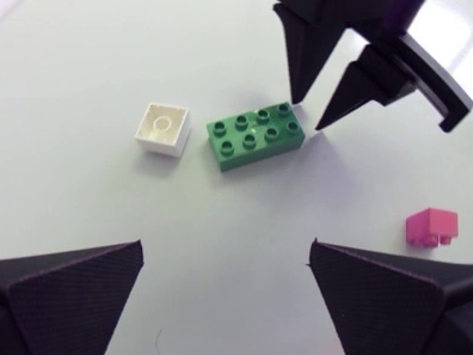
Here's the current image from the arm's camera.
Prompt: How wide does the green brick at (258, 135) measure, in inches?
Response: 1.4

Prompt: Estimate the actual length of the green brick at (258, 135). Give it in inches.
Response: 2.4

Prompt: How far does the camera sit from the green brick at (258, 135), in inches?
Response: 7.2

